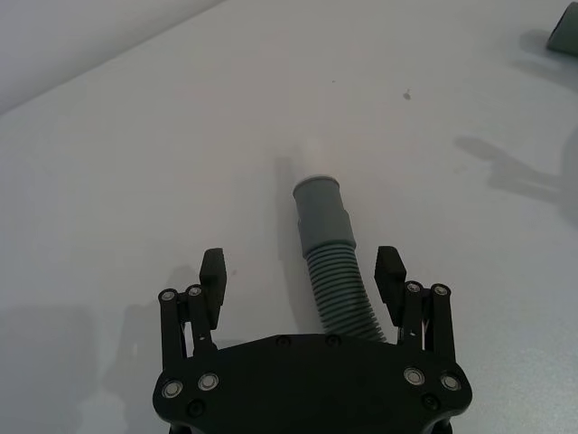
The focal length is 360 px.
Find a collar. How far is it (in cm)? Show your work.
Location: (321, 212)
Opposite edges: (298, 219), (345, 210)
Size in the image = sqrt((345 - 298)^2 + (219 - 210)^2) = 48 px
Physical size: about 2.5 cm
Distance = focal length * physical size / size in the image = 360 * 2.5 / 48 = 18.8 cm
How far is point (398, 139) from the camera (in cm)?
24.4
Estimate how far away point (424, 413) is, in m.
0.095
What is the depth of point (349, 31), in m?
0.304
